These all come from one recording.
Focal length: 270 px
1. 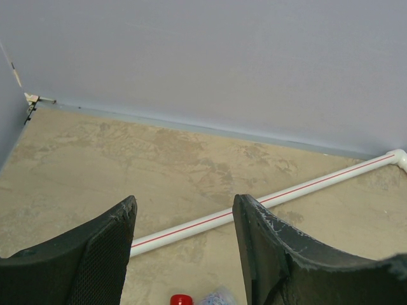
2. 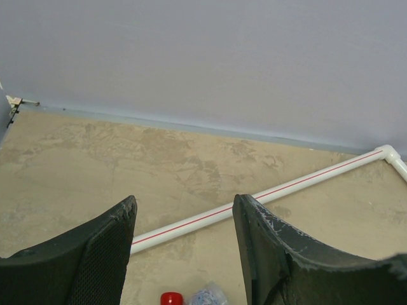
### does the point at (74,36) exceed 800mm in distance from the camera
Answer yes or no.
no

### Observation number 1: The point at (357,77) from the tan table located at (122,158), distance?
about 495mm

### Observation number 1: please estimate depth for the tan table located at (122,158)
about 568mm

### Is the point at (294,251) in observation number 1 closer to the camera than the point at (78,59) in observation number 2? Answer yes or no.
yes

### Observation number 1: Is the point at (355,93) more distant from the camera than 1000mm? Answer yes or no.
no

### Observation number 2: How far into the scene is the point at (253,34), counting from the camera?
about 473mm

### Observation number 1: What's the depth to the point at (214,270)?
about 477mm

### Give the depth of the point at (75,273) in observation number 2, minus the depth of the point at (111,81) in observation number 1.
-499mm

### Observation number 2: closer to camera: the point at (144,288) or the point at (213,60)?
the point at (144,288)

